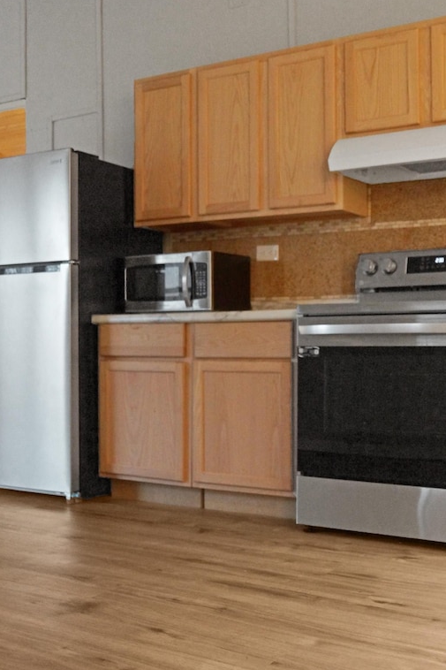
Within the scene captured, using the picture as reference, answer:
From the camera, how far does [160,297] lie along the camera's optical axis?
4.22 metres

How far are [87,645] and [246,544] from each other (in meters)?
1.16

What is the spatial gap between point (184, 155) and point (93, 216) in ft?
1.76

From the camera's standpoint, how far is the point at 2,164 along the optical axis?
14.3 ft

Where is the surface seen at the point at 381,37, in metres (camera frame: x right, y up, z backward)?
(0.67, 1.25, -3.67)

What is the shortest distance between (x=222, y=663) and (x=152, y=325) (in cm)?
224

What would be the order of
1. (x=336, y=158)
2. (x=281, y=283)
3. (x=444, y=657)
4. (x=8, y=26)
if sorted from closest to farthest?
(x=444, y=657), (x=336, y=158), (x=281, y=283), (x=8, y=26)

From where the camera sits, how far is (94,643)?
213cm

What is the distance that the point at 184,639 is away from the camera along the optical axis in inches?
84.8

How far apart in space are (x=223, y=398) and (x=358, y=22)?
74.1 inches

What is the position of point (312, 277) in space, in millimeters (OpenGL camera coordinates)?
(434, 277, -4249)

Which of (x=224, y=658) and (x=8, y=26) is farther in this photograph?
(x=8, y=26)

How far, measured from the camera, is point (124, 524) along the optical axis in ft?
11.8

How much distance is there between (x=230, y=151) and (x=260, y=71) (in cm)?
39

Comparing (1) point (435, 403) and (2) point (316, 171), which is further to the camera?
(2) point (316, 171)

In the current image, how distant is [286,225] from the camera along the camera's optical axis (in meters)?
4.36

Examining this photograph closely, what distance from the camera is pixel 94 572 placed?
9.23 feet

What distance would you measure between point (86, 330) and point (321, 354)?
135 centimetres

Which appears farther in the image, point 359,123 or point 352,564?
point 359,123

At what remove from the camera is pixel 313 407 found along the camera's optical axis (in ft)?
11.1

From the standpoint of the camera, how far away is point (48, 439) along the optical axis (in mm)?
4206

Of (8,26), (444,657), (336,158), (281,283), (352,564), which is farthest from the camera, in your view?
(8,26)

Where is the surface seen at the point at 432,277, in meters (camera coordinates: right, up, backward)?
(0.91, 0.25, -3.79)
